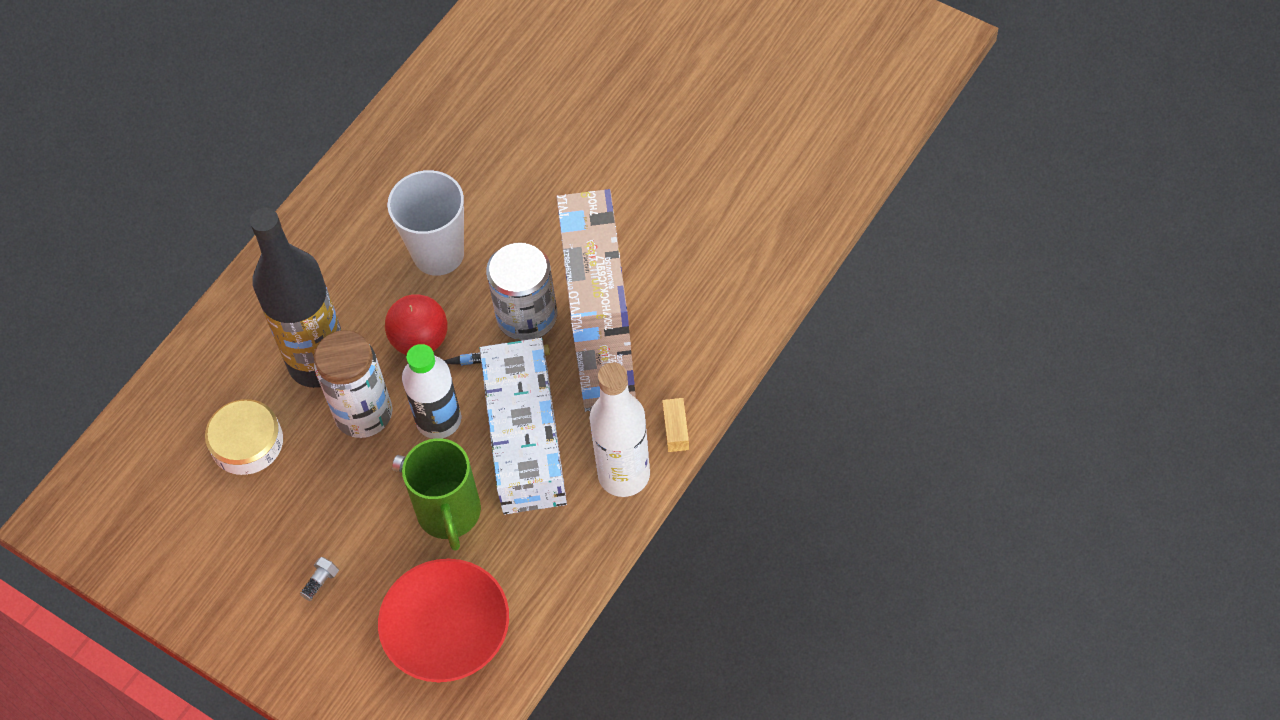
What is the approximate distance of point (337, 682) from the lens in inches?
81.42

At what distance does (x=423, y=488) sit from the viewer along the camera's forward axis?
2163 millimetres

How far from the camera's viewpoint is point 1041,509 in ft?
10.21

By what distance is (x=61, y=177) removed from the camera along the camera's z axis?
11.589ft

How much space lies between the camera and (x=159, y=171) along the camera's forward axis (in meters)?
3.53

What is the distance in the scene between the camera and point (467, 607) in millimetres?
2100

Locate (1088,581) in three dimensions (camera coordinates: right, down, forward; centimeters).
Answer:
(71.9, 35.5, 304.6)

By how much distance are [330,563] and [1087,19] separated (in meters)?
2.10

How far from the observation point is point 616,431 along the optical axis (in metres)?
2.03

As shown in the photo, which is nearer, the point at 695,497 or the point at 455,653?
the point at 455,653

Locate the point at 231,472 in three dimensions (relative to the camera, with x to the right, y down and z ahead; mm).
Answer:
(-472, 130, 2193)

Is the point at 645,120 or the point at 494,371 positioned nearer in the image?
the point at 494,371

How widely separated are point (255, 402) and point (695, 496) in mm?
1103

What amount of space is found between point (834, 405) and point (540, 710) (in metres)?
0.72

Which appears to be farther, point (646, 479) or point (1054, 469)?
point (1054, 469)

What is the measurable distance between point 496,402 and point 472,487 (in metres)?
0.11

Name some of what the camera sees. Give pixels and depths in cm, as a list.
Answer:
- can [244, 437]: 218.3 cm
- mug [439, 478]: 216.9 cm

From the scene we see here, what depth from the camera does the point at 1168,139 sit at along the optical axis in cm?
346.4
